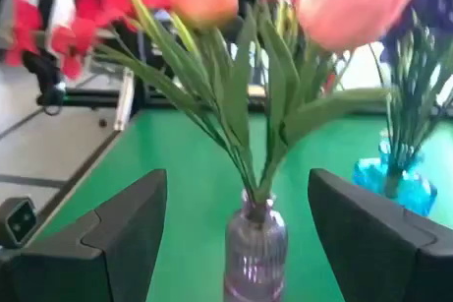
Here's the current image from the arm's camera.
the blue vase height off gripper centerline, wrist view = 12.1 centimetres down
gripper lateral delta to the blue vase = 19.6 centimetres right
TCP advance needed to reach the blue vase = 20.5 centimetres
